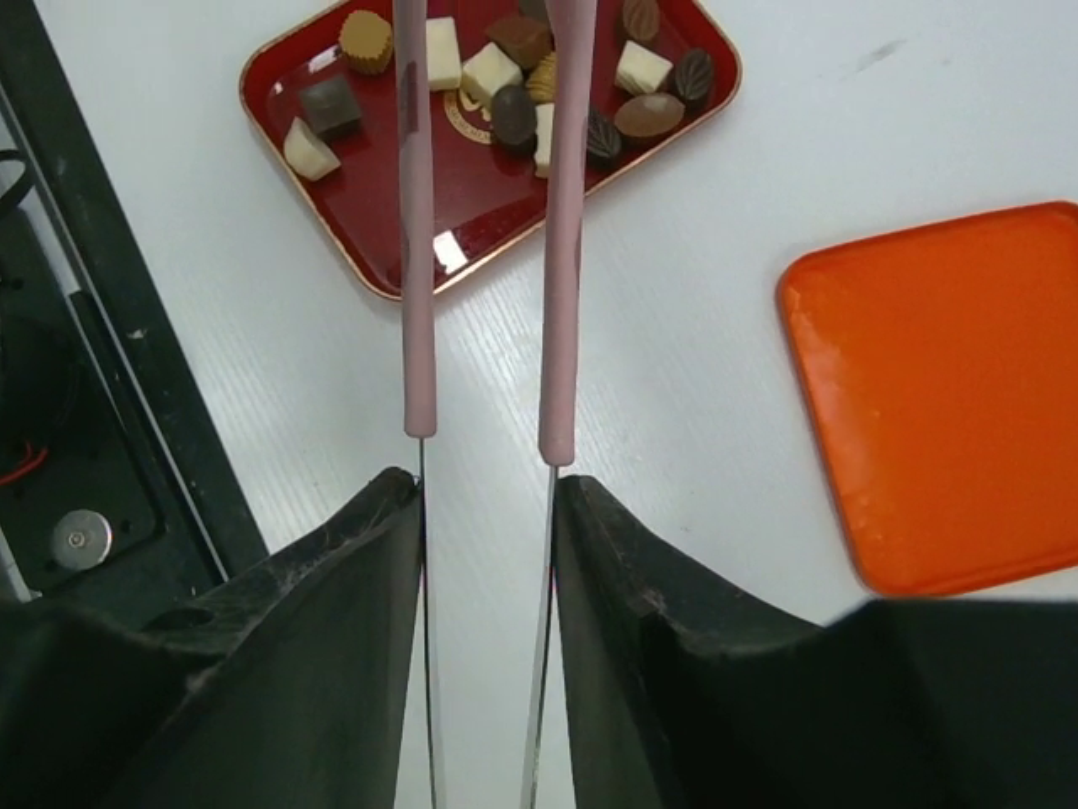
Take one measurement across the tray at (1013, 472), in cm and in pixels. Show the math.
True span ≈ 19.0 cm
Opposite edges: (941, 223), (1041, 572)
Span in pixels = √((1041 − 941)² + (572 − 223)²) = 363 px
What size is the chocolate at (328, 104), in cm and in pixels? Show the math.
True span ≈ 2.9 cm
Opposite edges: (318, 84), (343, 133)
Span in pixels = √((343 − 318)² + (133 − 84)²) = 55 px
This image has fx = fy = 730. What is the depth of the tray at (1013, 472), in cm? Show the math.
Depth = focal length × true span ÷ span in pixels = 730 × 19.0 ÷ 363 = 38.2 cm
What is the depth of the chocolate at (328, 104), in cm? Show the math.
Depth = focal length × true span ÷ span in pixels = 730 × 2.9 ÷ 55 = 38.5 cm
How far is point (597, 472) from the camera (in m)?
0.372
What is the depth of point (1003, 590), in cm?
36.4
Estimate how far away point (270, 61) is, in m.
0.393
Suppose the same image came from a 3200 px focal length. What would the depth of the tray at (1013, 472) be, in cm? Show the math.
Depth = focal length × true span ÷ span in pixels = 3200 × 19.0 ÷ 363 = 167.5 cm
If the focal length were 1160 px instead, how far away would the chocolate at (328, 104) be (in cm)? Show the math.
Depth = focal length × true span ÷ span in pixels = 1160 × 2.9 ÷ 55 = 61.2 cm
